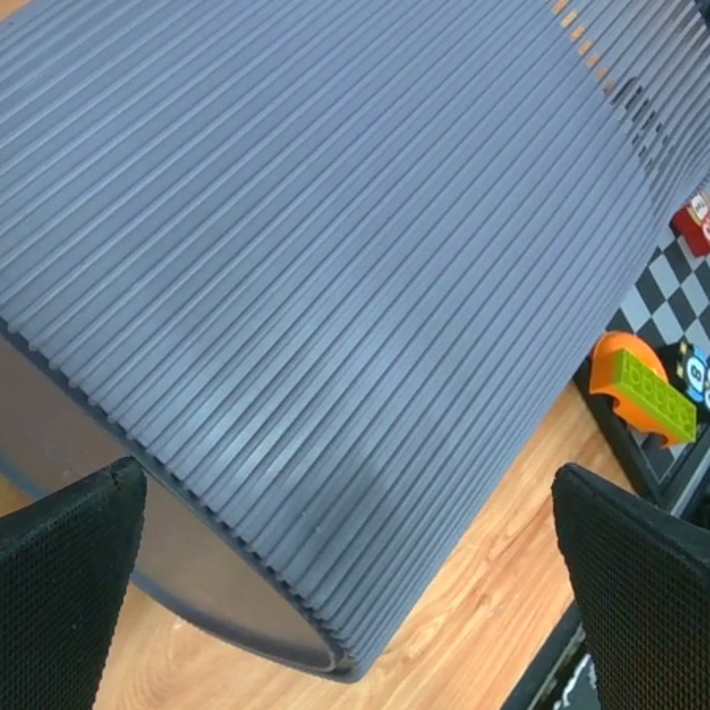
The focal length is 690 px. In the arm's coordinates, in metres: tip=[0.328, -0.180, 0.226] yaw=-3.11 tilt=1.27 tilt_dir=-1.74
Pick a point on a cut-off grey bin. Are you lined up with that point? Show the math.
Cut-off grey bin: pixel (226, 237)
Going straight down, the gripper lands at: (311, 482)
Error right in the image ≈ -0.028 m
Error up in the image ≈ 0.053 m
Image right, in the arm's axes = (cos(yaw), sin(yaw)) = (cos(-3.11), sin(-3.11)) = (-1.000, -0.032)
Image up, in the arm's axes = (-sin(yaw), cos(yaw)) = (0.032, -1.000)
Move = error right · image right + error up · image up = -0.028 · (-1.000, -0.032) + 0.053 · (0.032, -1.000) = (0.030, -0.052) m
Target = tip + move = (0.328, -0.180) + (0.030, -0.052) = (0.358, -0.232) m
Distance to move = √(0.030² + (-0.052)²) = 0.060 m
Lined up (within 0.02 m)? 0.060 ≥ 0.02, so no
